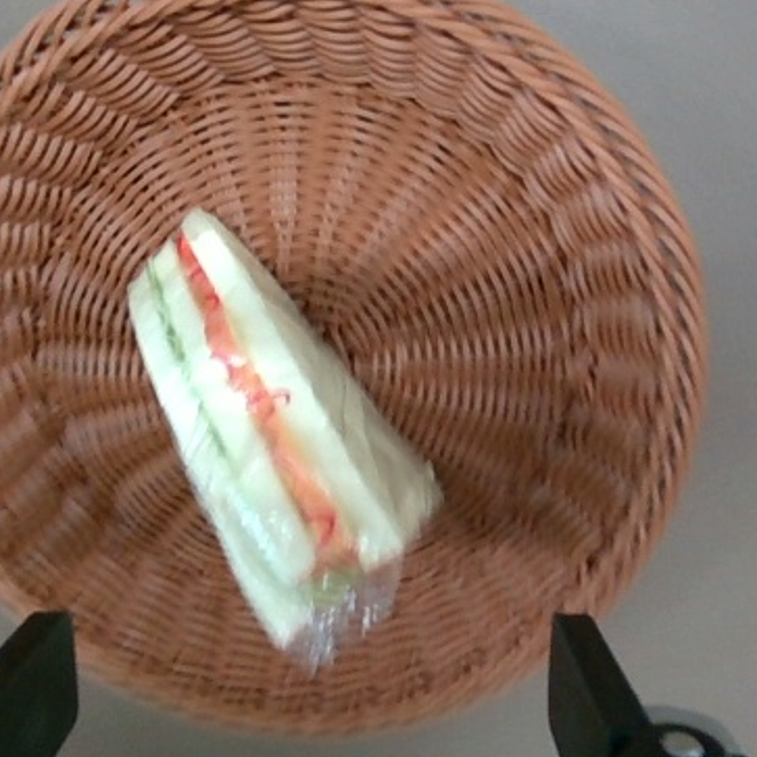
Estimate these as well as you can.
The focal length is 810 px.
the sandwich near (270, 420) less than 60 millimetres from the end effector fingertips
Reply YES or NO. NO
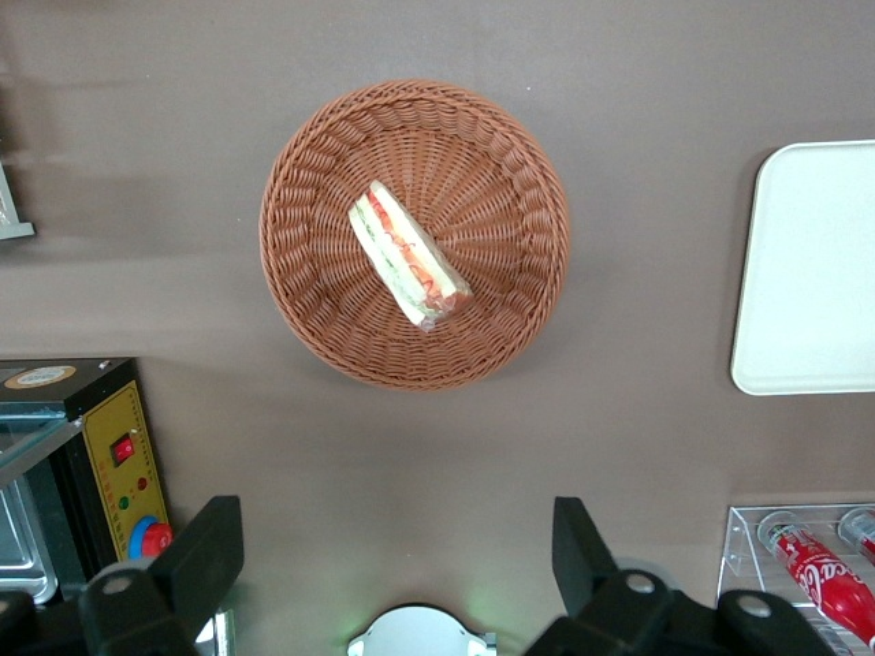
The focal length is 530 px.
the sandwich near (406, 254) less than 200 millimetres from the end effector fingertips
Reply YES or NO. NO
